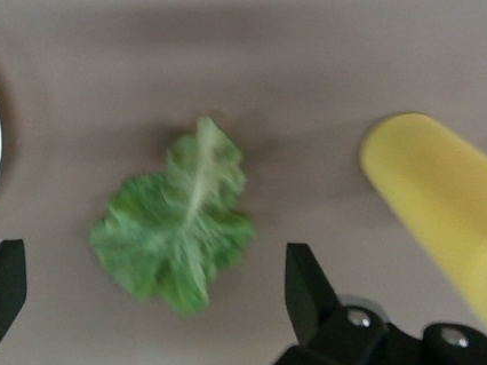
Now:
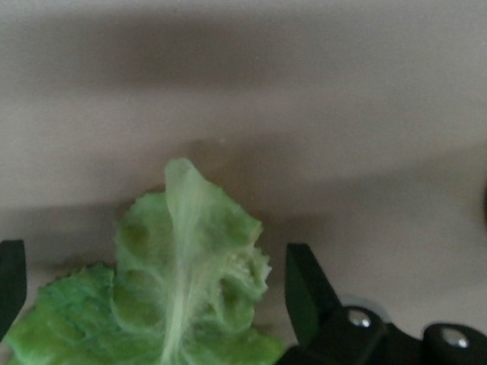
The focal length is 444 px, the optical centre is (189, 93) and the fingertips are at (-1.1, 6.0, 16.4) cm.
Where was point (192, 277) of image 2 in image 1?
[206, 177]
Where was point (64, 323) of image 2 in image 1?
[135, 201]
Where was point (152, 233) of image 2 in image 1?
[187, 155]
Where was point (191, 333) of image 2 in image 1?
[202, 208]
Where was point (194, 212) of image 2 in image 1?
[210, 143]
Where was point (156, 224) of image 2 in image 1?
[189, 151]
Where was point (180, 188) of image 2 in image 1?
[204, 131]
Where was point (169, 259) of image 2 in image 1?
[194, 167]
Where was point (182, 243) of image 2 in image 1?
[202, 159]
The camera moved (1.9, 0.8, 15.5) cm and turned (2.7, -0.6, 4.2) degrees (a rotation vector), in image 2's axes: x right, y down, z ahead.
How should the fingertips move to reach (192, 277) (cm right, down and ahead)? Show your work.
Same point in image 1: (206, 177)
Lens distortion: small
With the camera's turn undone = (206, 177) rotated by (-2.7, 0.6, -4.2) degrees = (218, 197)
Parallax in y = 197 - 277 = -80 px
Pixels from centre = 197 - 93 = 104 px
Depth = (focal length × move down - pixels from centre × move ahead) / parallax = (444 × 0.8 - 104 × 15.5) / (-80) = (355.2 - 1612) / (-80) = -1256.8 / (-80) = 15.7 cm
Right of the camera = (x - centre x) × depth / focal length = (192 - 189) × 15.7 / 444 = 0.1 cm
Down from the camera = (y - centre y) × depth / focal length = (277 - 93) × 15.7 / 444 = 6.5 cm
From the fingertips = (right, down, depth) - fingertips = (0.1, 6.5, 15.7) - (-1.1, 6.0, 16.4) = (1.2, 0.5, -0.7) cm
Between the fingers? yes
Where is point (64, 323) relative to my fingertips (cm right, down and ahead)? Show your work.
Same point in image 1: (135, 201)
Lens distortion: small
With the camera's turn undone = (135, 201) rotated by (-2.7, 0.6, -4.2) degrees = (148, 227)
Parallax in y = 227 - 323 = -96 px
Pixels from centre = 227 - 93 = 134 px
Depth = (focal length × move down - pixels from centre × move ahead) / parallax = (444 × 0.8 - 134 × 15.5) / (-96) = (355.2 - 2077) / (-96) = -1721.8 / (-96) = 17.9 cm
Right of the camera = (x - centre x) × depth / focal length = (64 - 189) × 17.9 / 444 = -5.0 cm
Down from the camera = (y - centre y) × depth / focal length = (323 - 93) × 17.9 / 444 = 9.3 cm
From the fingertips = (right, down, depth) - fingertips = (-5.0, 9.3, 17.9) - (-1.1, 6.0, 16.4) = (-3.9, 3.3, 1.5) cm
Between the fingers? no
